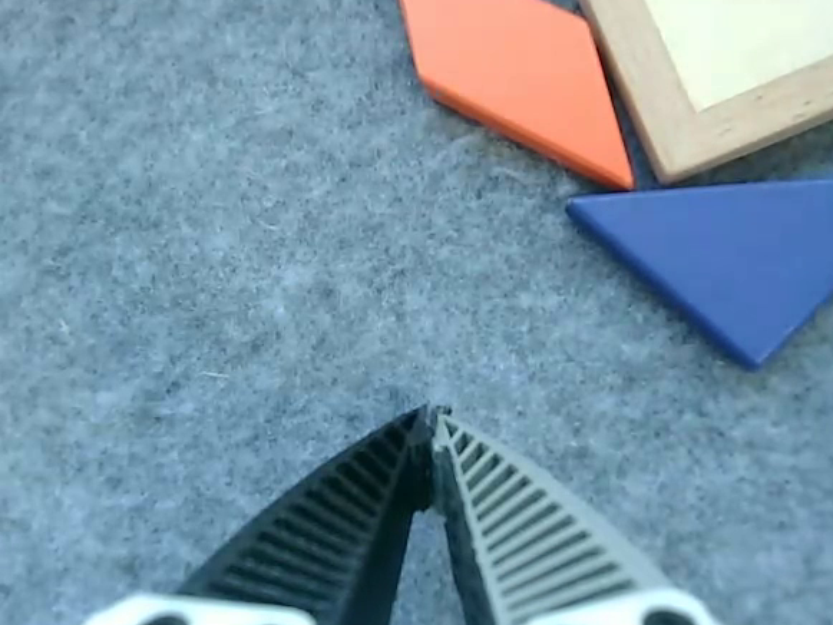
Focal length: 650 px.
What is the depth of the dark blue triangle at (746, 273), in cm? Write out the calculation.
Actual span ~ 3.4 cm
Edge pixels: (741, 184), (753, 367)
Span in the image = sqrt((753 - 741)**2 + (367 - 184)**2) = 183 px
Distance = focal length * actual span / span in the image = 650 * 3.4 / 183 = 12.1 cm
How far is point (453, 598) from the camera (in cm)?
13.3
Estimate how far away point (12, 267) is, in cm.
15.7
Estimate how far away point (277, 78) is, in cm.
14.9
